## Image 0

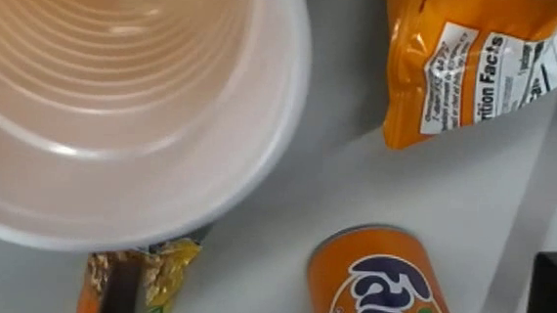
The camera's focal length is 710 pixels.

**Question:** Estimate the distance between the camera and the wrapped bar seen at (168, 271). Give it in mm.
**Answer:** 306

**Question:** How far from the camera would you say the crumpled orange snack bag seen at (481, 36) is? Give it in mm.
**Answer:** 224

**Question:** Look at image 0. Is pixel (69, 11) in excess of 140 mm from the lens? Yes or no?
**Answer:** Yes.

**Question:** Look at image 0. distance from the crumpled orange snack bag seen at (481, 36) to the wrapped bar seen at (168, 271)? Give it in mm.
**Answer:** 160

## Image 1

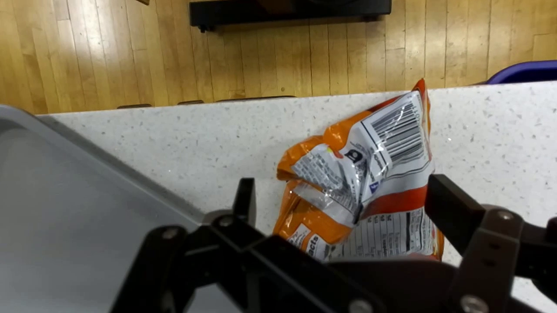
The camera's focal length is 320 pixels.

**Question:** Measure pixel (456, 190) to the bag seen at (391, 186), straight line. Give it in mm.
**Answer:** 43

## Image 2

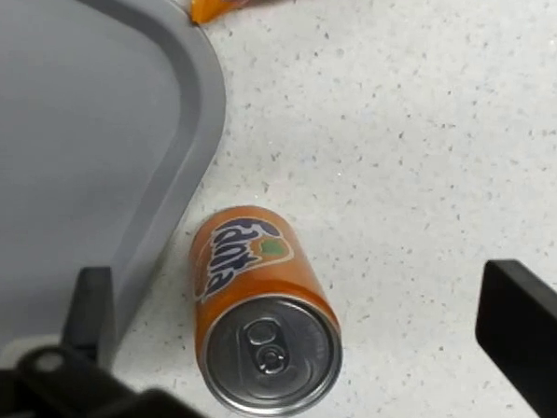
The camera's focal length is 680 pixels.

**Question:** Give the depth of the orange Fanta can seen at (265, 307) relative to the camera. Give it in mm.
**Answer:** 255

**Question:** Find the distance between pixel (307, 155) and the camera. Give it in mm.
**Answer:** 344

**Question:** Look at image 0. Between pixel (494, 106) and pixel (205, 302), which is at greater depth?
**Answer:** pixel (205, 302)

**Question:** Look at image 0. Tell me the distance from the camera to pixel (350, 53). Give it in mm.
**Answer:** 276

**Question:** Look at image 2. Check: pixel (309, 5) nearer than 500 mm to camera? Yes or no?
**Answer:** Yes.

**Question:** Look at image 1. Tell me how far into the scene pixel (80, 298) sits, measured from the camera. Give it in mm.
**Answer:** 282

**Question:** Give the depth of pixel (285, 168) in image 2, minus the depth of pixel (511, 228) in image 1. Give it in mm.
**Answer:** 241

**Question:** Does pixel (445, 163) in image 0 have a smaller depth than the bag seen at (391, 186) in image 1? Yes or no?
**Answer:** No.

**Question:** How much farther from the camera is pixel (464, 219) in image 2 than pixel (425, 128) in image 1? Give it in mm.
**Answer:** 191

